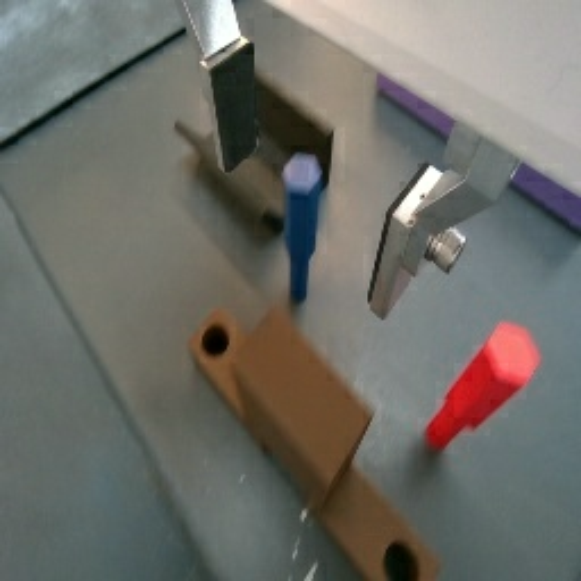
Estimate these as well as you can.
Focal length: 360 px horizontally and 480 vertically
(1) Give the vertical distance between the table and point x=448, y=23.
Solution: About 21.3 cm.
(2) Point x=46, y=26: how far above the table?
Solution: About 4.5 cm.
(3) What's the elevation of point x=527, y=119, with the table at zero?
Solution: About 20.8 cm.
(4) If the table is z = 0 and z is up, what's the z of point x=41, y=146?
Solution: About 0.0 cm.
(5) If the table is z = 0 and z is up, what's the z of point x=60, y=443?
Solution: About 3.9 cm.
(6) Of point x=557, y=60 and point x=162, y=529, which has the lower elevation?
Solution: Point x=162, y=529.
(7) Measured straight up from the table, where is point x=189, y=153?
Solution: About 0.0 cm.
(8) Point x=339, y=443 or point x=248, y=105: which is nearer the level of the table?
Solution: Point x=339, y=443.
